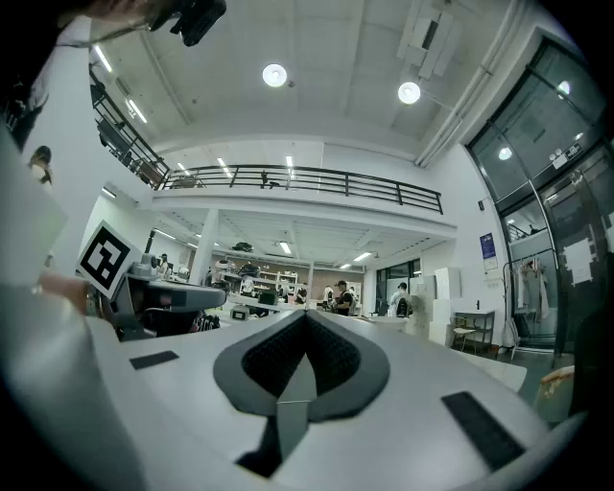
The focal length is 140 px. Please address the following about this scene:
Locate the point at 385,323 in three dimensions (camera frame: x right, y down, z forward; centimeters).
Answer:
(52.1, 56.7, 83.7)

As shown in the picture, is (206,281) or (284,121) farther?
(284,121)

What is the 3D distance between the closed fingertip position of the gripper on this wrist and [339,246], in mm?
4528

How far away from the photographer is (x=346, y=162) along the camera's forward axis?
10.550 ft

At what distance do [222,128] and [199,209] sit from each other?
2712 millimetres

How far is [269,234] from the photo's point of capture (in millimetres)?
4129

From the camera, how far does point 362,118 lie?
3.188 metres

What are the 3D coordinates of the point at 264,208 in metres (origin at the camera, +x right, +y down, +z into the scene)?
(-0.780, -0.561, 2.488)

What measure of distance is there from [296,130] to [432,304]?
16.928 ft

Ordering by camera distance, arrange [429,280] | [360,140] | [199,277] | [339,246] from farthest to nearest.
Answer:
[339,246] → [360,140] → [429,280] → [199,277]

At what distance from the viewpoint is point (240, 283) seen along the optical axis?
22.939 feet

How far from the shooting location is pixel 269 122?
3.226 m

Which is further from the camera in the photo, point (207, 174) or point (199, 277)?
point (207, 174)

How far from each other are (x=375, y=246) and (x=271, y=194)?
3.368m

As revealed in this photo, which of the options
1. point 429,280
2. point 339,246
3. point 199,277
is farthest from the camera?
point 339,246

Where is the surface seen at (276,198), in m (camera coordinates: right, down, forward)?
(-0.560, -0.732, 2.497)

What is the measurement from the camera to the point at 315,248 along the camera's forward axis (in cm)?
501.8

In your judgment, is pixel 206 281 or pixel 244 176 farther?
pixel 244 176

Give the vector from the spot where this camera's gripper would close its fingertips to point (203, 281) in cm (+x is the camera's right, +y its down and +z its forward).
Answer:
(-182.3, 67.4, 207.0)

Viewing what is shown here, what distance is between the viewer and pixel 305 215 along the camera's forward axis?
244.8cm

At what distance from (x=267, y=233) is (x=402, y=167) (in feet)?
13.639

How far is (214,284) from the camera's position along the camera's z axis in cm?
218.4

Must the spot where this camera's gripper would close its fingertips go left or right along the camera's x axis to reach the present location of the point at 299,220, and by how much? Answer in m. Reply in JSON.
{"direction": "left", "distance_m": 0.147}

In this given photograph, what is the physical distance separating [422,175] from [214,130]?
6.080 meters

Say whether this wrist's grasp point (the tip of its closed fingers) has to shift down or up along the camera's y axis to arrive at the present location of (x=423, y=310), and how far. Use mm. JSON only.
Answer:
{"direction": "down", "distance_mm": 1533}

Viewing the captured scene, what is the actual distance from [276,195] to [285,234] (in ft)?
5.464

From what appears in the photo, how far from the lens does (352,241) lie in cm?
392.5
